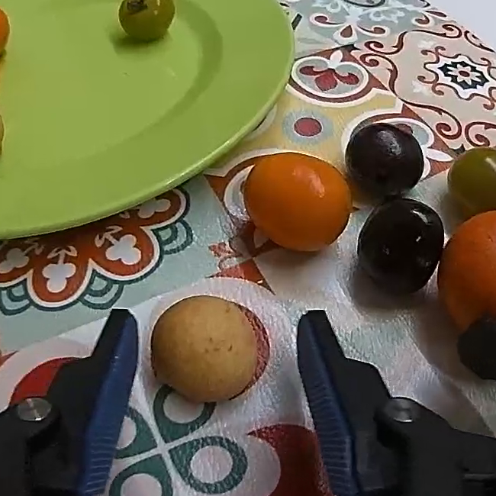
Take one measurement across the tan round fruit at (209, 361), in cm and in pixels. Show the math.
True size: about 2.9 cm
Edge pixels: (207, 293), (211, 403)
Apparent size = sqrt((211 - 207)^2 + (403 - 293)^2) = 110 px
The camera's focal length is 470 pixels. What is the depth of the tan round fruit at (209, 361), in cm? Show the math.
Distance = focal length * true size / apparent size = 470 * 2.9 / 110 = 12.4 cm
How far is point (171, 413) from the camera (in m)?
0.12
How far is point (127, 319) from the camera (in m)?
0.11
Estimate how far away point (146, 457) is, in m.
0.12
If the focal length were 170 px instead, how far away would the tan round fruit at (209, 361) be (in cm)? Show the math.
Distance = focal length * true size / apparent size = 170 * 2.9 / 110 = 4.5 cm
